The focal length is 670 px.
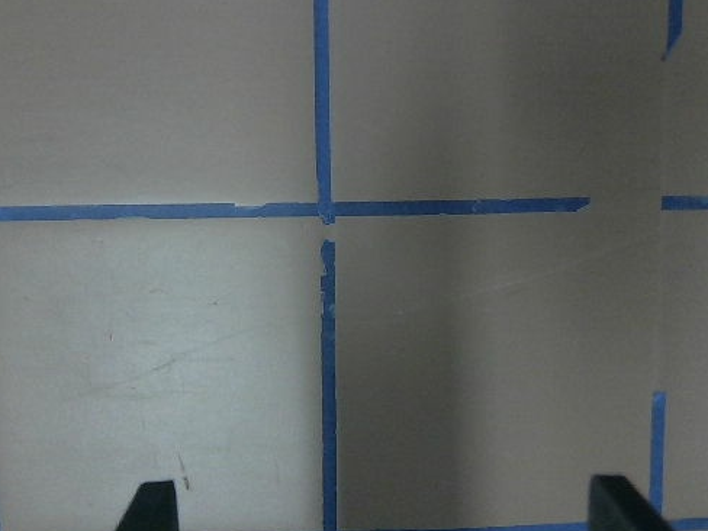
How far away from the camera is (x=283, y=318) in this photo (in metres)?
0.474

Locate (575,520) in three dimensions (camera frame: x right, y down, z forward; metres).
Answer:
(0.164, 0.188, 0.508)

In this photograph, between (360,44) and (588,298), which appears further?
(588,298)

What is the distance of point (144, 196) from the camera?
1.497 feet

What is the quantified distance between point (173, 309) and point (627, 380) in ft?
1.085

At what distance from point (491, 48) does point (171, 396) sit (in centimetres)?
33.0

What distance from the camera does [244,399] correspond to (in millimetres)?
479

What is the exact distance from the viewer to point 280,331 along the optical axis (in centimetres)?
47.5

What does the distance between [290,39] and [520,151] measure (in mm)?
176

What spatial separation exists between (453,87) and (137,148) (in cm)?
22.1

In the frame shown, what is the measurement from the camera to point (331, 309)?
47.5cm

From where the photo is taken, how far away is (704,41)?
47.1 centimetres

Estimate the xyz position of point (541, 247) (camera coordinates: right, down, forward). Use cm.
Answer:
(13.3, -1.3, 48.0)

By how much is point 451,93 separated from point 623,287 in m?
0.186

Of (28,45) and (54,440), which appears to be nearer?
(28,45)

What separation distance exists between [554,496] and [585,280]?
0.530 feet

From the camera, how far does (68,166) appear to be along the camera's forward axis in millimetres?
450

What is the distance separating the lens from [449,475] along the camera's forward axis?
0.496 meters

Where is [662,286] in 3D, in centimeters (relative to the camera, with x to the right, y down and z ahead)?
(22.1, 1.5, 49.0)

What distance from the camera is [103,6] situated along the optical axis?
0.439m

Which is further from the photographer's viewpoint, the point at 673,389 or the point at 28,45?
the point at 673,389
